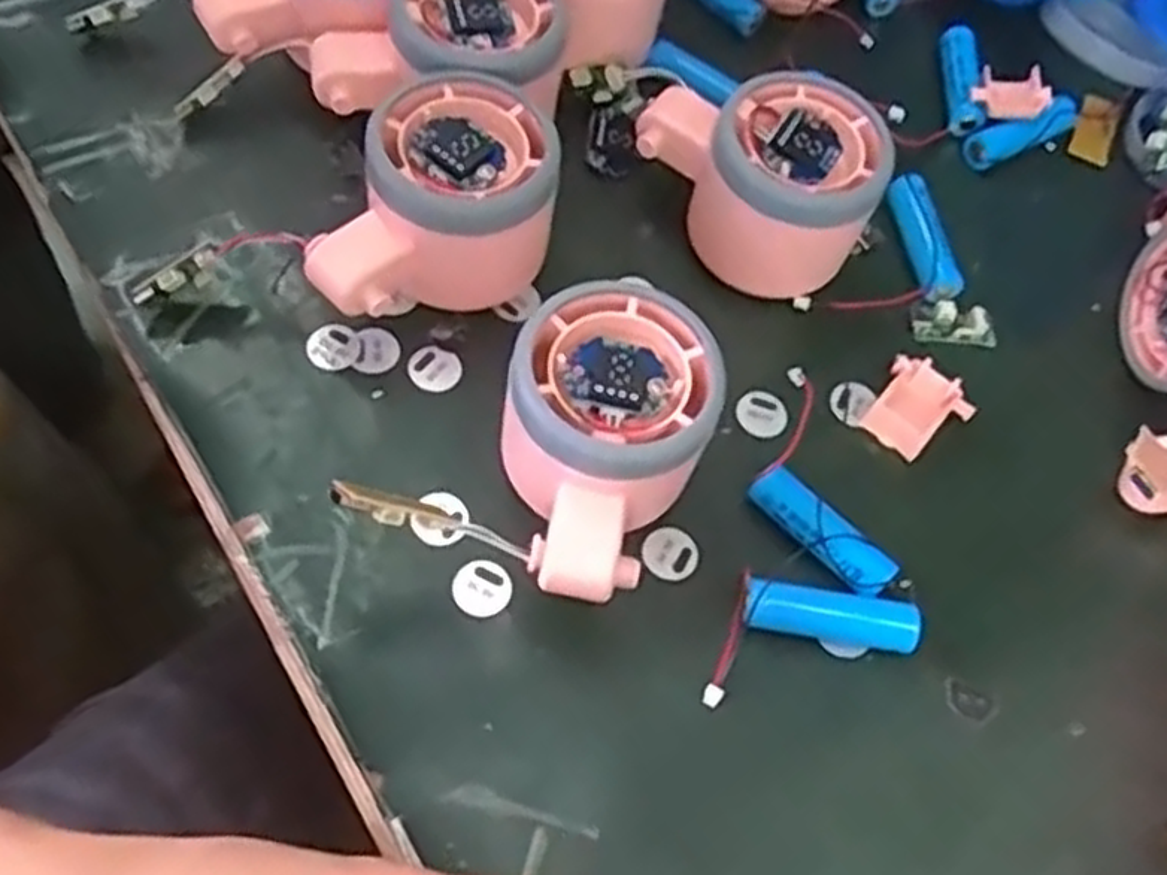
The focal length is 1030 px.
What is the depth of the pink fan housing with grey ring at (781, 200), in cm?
34.9
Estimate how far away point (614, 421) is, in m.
0.266
